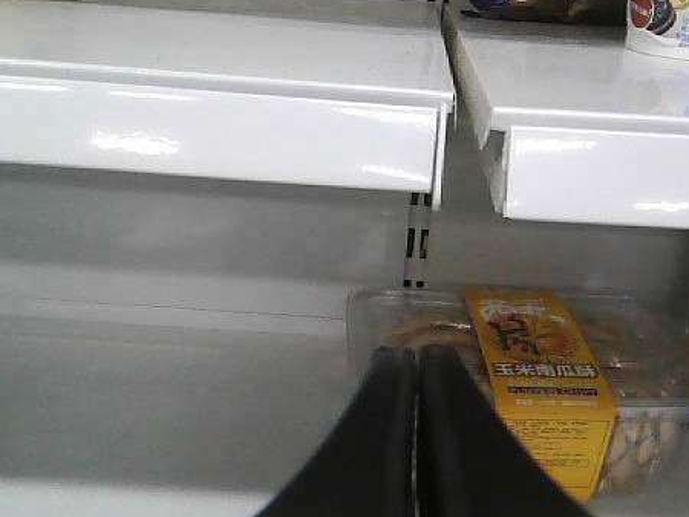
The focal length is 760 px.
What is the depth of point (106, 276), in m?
0.67
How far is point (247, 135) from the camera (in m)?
0.26
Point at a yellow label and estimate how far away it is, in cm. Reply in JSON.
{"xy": [555, 398], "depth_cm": 45.3}
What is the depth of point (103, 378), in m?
0.60
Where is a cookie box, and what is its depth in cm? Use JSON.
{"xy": [666, 389], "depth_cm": 47.7}
